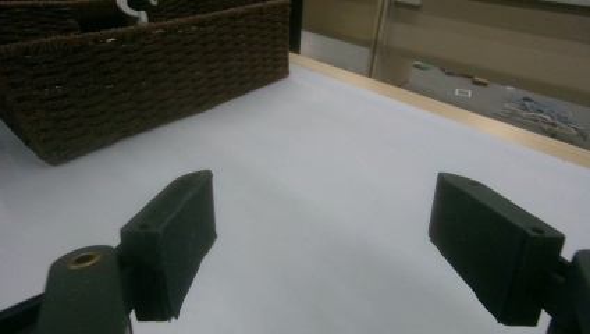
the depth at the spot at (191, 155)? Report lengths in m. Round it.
Roughly 0.35 m.
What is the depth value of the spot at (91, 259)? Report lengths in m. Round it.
0.06 m.
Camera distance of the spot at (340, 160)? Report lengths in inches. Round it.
Close to 14 in.
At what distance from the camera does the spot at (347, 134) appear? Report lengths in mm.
The depth is 391 mm.
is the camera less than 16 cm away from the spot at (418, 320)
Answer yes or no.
No
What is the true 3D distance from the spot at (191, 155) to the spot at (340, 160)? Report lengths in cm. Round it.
I get 17 cm.
